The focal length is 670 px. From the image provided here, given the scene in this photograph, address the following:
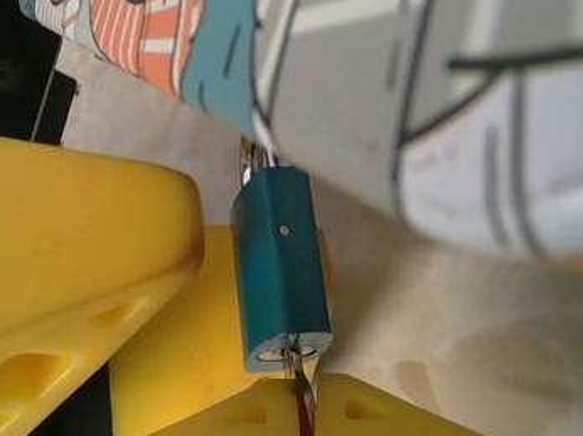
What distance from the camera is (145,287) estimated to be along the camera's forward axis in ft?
0.28

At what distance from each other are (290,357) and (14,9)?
0.407 feet

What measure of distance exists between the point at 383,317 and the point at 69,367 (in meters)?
0.07

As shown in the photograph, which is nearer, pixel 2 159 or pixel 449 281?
pixel 2 159

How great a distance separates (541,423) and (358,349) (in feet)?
0.16

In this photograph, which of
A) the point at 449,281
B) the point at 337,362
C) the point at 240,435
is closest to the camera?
the point at 240,435

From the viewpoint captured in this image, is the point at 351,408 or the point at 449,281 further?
the point at 449,281

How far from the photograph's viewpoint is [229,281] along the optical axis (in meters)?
0.13

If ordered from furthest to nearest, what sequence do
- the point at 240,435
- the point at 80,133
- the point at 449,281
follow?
1. the point at 80,133
2. the point at 449,281
3. the point at 240,435

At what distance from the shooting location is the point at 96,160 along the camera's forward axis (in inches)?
3.48

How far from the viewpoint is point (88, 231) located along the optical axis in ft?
0.28

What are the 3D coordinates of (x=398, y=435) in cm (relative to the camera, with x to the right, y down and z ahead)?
(1.2, 2.4, 7.6)

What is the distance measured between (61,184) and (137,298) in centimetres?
1.8

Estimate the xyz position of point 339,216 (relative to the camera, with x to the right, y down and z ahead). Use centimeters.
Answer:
(1.1, -0.1, 15.8)

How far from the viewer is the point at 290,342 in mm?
91

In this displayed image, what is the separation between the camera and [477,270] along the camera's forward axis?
11.9 centimetres

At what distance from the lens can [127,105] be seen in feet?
1.08

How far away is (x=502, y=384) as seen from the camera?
0.11m

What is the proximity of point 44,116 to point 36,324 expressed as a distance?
0.357ft

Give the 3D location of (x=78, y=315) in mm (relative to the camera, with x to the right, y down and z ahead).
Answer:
(-26, 12, 82)

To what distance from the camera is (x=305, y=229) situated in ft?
0.31

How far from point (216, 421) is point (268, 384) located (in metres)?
0.01

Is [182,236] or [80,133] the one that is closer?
[182,236]
